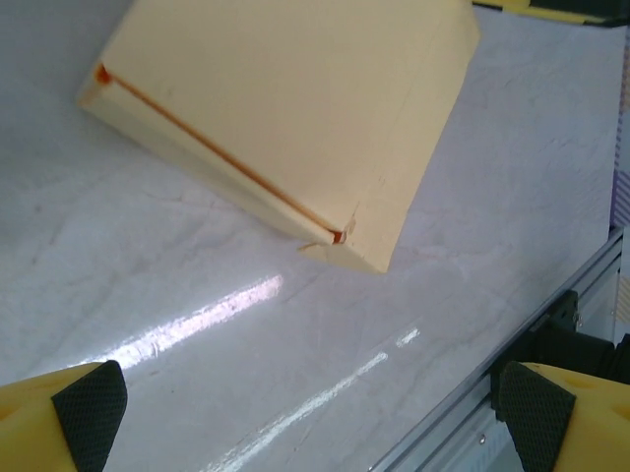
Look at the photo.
<question>Estimate how far the box at [286, 98] sits to the left or right of the gripper tips. I need it in cm. Use signs: + is right.</question>
<answer>-0.9</answer>
<question>In the direction the gripper is pointing, how far off is the box at [286, 98]? I need it in cm.</question>
<answer>7.6</answer>
<question>From the camera's perspective on the wrist, up or down to point at the box at [286, 98]?</question>
<answer>up</answer>
